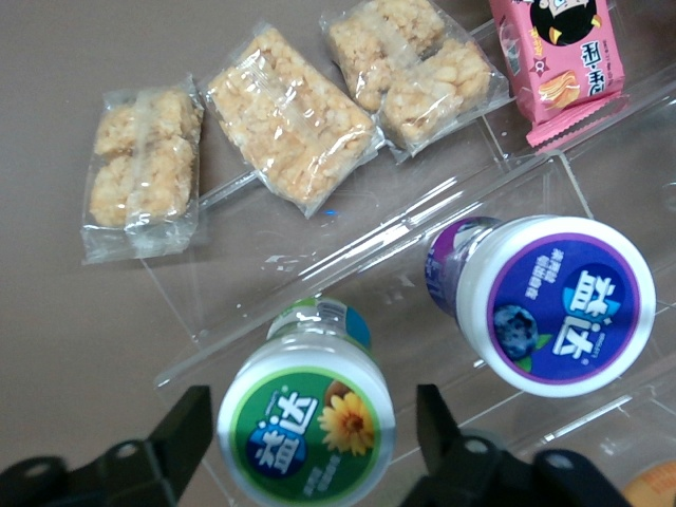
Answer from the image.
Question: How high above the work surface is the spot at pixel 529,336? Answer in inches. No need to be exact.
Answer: 7 inches

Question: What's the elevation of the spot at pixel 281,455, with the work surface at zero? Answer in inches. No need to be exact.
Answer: 7 inches

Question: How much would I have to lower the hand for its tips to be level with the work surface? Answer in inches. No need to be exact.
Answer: 5 inches

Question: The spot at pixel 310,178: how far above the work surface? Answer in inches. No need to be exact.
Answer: 2 inches

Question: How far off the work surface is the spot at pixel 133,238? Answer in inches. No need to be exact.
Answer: 2 inches

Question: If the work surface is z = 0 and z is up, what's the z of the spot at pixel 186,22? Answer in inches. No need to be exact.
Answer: 0 inches

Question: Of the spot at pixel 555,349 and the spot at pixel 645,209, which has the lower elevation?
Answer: the spot at pixel 645,209

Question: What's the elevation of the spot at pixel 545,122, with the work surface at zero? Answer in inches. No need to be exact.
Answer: 2 inches

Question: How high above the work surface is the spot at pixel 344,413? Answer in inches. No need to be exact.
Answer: 7 inches

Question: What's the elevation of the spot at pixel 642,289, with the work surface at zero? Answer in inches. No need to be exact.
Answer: 7 inches

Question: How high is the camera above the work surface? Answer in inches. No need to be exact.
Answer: 11 inches

